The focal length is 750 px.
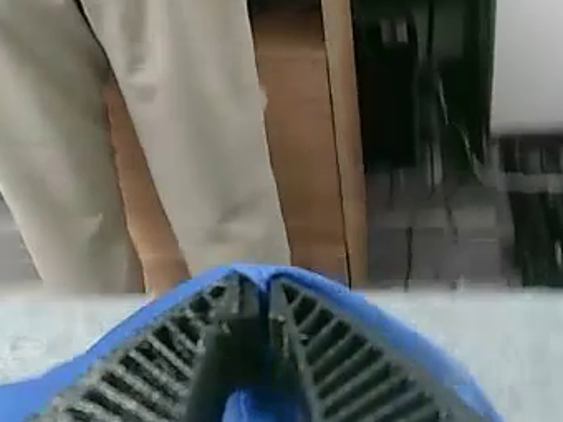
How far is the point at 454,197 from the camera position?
1.543 metres

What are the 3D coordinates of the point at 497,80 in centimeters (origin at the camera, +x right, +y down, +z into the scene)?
(44.8, -27.1, 153.7)

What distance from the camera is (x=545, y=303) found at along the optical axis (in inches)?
19.94

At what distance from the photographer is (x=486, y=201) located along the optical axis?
151.3 centimetres

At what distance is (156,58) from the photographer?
79.2 cm

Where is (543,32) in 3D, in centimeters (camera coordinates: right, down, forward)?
(51.5, -35.0, 144.6)

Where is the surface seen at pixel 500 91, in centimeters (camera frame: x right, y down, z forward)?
(45.9, -24.9, 155.2)

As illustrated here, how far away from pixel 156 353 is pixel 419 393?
3.8 centimetres

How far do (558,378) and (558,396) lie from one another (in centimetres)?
1.3

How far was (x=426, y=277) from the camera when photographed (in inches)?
55.38

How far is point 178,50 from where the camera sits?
0.784 m

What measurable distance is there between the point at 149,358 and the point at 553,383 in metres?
0.406

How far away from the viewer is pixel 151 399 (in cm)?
10.0

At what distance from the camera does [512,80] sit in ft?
5.016

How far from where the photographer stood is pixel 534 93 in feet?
5.042

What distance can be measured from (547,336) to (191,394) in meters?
0.430
